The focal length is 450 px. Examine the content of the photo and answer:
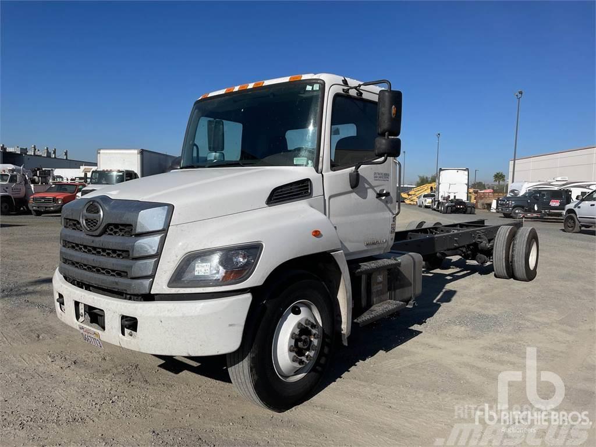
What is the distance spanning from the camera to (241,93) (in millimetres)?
4457

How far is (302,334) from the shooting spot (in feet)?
11.4

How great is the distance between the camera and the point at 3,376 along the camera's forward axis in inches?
155

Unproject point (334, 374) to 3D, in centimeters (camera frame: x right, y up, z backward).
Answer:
(35, -142, -418)

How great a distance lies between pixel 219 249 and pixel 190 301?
392 millimetres

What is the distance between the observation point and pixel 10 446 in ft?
9.55

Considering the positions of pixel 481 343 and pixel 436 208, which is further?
pixel 436 208

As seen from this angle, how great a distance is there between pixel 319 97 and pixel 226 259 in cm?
181

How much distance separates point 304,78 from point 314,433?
2.96 metres

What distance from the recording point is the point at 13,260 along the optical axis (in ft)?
30.9

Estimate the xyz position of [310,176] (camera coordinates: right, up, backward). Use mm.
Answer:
(107, 399, -3793)

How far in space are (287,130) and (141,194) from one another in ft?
4.64

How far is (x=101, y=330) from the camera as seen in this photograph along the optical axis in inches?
127

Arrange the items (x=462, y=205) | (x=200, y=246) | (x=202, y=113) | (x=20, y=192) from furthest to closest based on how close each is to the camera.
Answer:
(x=462, y=205)
(x=20, y=192)
(x=202, y=113)
(x=200, y=246)

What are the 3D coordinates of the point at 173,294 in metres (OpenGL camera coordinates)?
(-0.84, -0.48, -3.01)

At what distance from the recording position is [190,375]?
13.4 feet

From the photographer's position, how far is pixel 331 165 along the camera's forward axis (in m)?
4.01

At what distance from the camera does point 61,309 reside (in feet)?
12.1

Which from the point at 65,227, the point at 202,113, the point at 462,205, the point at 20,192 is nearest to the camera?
the point at 65,227

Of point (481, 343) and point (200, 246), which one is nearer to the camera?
point (200, 246)

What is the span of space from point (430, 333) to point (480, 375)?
4.05 feet

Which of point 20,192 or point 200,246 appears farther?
point 20,192

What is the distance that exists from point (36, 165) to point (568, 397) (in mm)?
79504
